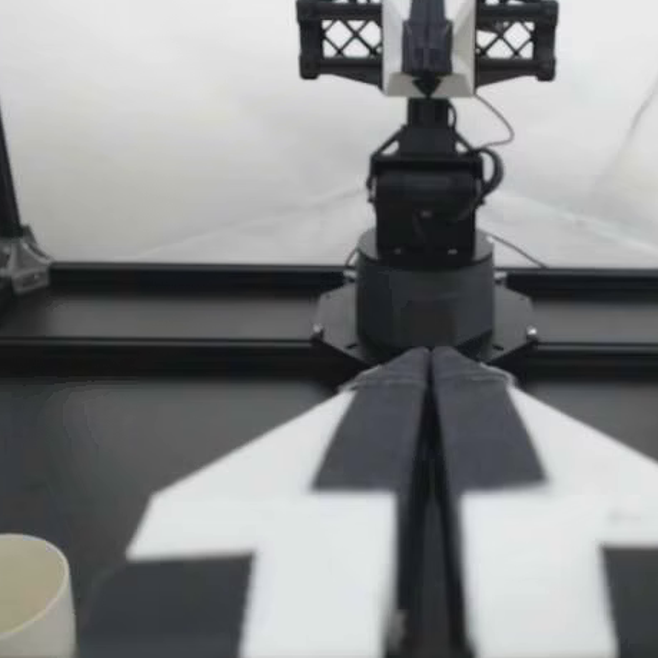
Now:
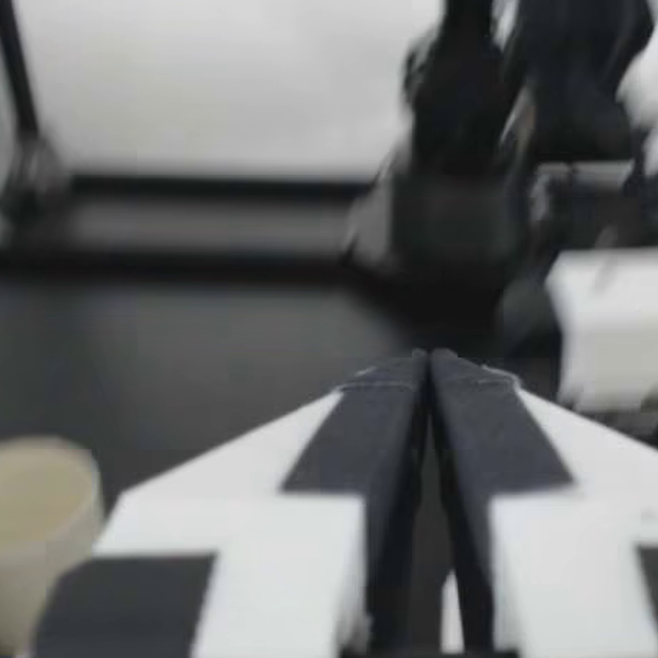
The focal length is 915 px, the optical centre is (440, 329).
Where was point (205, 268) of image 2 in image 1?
[179, 356]
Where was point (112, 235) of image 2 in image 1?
[88, 326]
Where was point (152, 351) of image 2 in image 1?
[127, 438]
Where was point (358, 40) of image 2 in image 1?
[326, 137]
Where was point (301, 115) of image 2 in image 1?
[271, 208]
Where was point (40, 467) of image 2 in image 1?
[18, 553]
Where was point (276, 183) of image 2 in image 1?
[248, 274]
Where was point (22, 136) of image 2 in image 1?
[0, 232]
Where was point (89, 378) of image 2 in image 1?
[65, 466]
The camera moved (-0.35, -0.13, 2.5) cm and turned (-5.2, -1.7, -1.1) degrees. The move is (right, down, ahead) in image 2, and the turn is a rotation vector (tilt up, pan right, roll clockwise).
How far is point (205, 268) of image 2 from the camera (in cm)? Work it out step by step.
Same point in image 1: (179, 356)
Lens distortion: small
With the camera's turn undone = (179, 356) rotated by (5.2, 1.7, 1.1) degrees = (208, 268)
Disparity in x = 208 - 205 = 3 px, too small to triangulate
Depth ≈ 69.8 cm
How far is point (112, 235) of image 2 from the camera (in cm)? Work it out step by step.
Same point in image 1: (88, 326)
Lens distortion: small
With the camera's turn undone = (88, 326) rotated by (5.2, 1.7, 1.1) degrees = (118, 237)
Disparity in x = 118 - 112 = 6 px, too small to triangulate
Depth ≈ 72.1 cm
